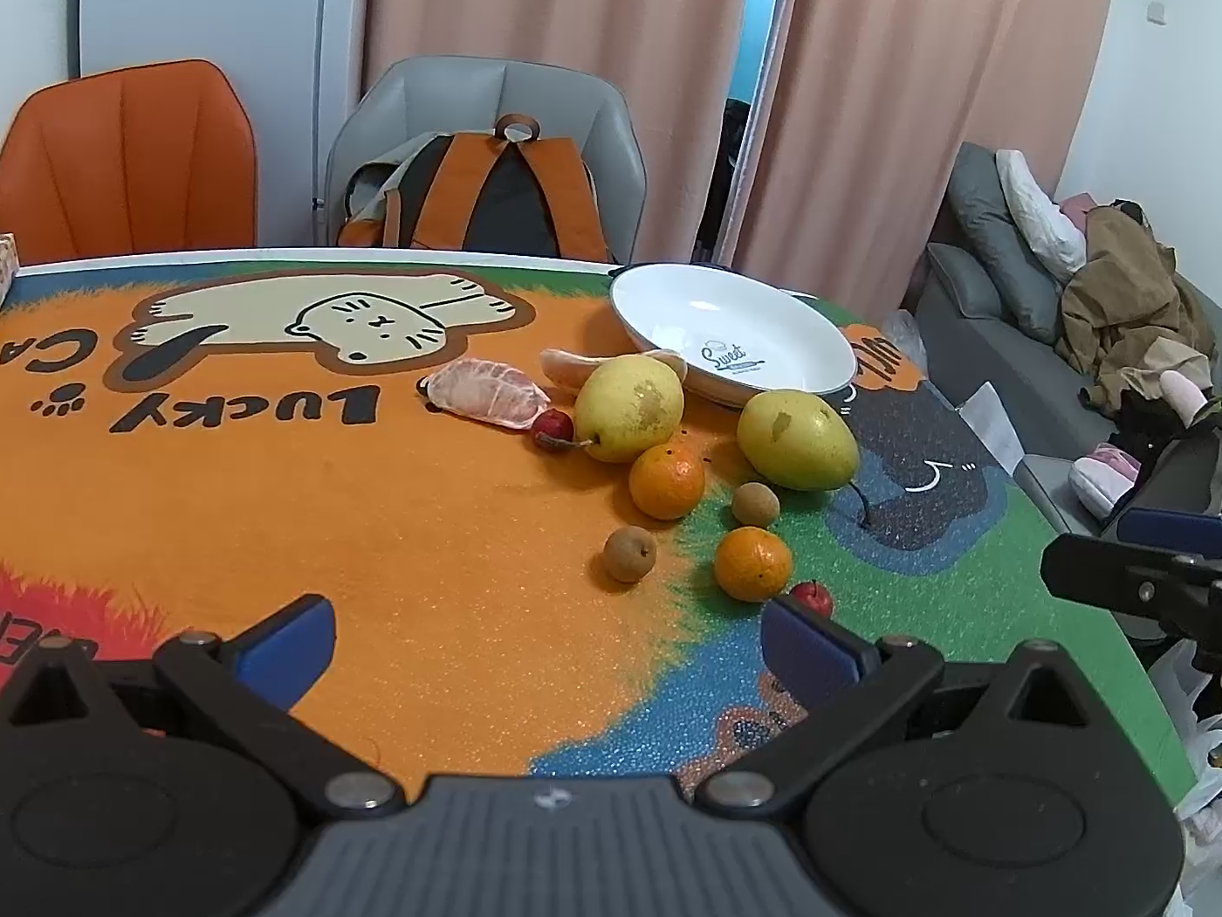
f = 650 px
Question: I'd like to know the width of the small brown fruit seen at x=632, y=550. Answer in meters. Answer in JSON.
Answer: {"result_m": 0.028}

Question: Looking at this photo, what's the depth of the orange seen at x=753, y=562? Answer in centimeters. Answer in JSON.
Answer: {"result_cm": 30.7}

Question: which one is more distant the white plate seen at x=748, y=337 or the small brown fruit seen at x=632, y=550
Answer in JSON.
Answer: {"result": "white plate"}

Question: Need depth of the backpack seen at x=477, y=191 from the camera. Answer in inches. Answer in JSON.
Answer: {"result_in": 32.2}

